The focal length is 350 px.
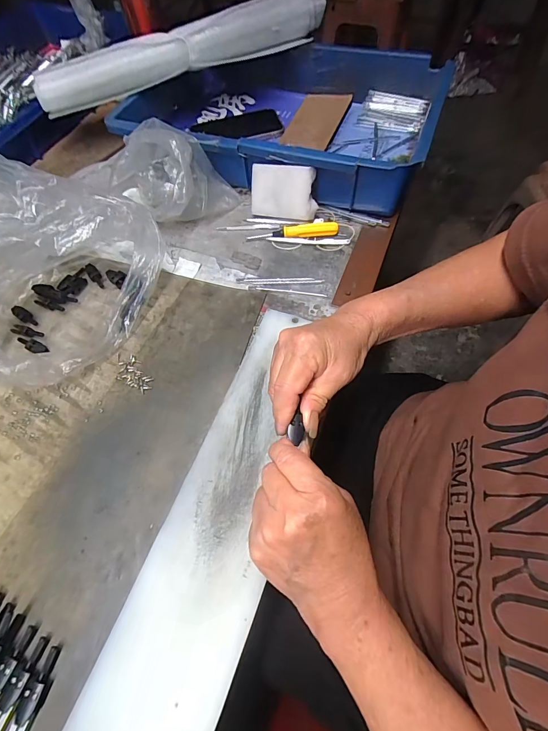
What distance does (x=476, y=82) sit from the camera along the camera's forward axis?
154.3 centimetres

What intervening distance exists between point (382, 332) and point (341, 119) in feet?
1.47

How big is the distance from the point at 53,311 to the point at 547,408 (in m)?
0.47

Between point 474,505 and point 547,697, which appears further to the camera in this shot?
point 474,505

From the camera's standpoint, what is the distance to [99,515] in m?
0.30

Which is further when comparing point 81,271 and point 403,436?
point 81,271

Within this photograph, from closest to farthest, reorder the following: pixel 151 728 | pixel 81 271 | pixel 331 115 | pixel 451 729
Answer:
1. pixel 451 729
2. pixel 151 728
3. pixel 81 271
4. pixel 331 115

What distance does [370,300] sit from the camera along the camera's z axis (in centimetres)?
29.9

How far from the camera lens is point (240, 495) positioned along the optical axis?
299 mm

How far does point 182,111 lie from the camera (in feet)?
1.90

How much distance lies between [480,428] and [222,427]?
20.7 centimetres

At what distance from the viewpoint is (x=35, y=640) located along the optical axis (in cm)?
26.1

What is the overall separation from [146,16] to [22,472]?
645mm

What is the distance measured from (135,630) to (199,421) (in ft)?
0.54

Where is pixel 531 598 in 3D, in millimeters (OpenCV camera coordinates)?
(122, 110, 171)

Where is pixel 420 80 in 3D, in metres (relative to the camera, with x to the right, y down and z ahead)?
(0.217, -0.424, 0.508)

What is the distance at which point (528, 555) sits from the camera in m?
0.18

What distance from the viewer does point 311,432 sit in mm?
261

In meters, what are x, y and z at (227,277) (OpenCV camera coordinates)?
(-0.058, -0.109, 0.424)

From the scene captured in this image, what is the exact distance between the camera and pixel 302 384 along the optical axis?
25.2 cm

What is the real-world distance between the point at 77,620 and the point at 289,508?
19.8 centimetres

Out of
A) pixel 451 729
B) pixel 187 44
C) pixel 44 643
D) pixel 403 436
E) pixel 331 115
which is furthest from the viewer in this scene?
pixel 331 115

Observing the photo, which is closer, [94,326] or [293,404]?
[293,404]
